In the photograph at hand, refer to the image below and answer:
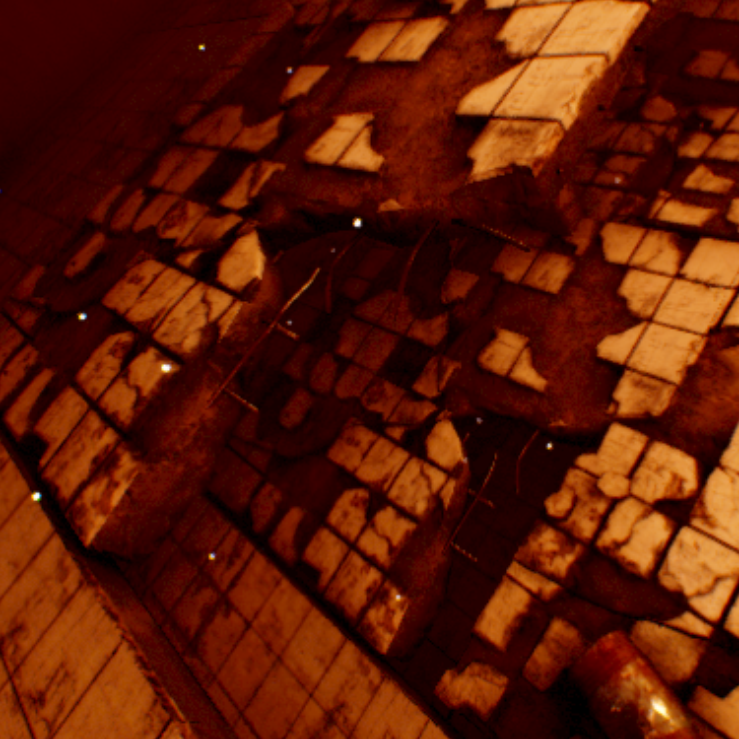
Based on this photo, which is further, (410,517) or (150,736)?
(410,517)

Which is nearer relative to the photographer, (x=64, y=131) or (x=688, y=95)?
(x=688, y=95)

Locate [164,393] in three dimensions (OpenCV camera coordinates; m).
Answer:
(-1.29, 0.13, 4.29)

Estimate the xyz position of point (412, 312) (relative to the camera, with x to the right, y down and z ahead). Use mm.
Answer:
(589, -752, 7994)

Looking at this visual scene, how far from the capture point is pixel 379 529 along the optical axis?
6.59 m

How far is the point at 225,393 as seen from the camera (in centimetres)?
418

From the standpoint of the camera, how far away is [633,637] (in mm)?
4748

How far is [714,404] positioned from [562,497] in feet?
5.16

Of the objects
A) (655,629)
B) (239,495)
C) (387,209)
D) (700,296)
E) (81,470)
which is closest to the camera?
(387,209)

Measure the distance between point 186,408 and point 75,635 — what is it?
51.1 inches

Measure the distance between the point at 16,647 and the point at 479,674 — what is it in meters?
3.35

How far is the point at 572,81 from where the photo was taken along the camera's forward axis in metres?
3.50

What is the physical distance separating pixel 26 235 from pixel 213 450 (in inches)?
195

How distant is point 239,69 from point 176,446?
457 cm

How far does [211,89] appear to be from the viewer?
6.83 m

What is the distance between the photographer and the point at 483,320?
23.8ft

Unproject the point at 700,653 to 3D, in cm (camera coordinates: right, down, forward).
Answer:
(239, 202, 444)

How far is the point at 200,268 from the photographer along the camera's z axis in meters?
5.05

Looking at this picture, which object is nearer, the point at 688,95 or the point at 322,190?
the point at 322,190

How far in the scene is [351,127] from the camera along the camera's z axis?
15.4 ft

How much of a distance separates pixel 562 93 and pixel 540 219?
148 inches

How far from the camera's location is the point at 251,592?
7.04m

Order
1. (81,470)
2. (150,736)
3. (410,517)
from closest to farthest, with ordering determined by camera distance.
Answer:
(150,736), (81,470), (410,517)
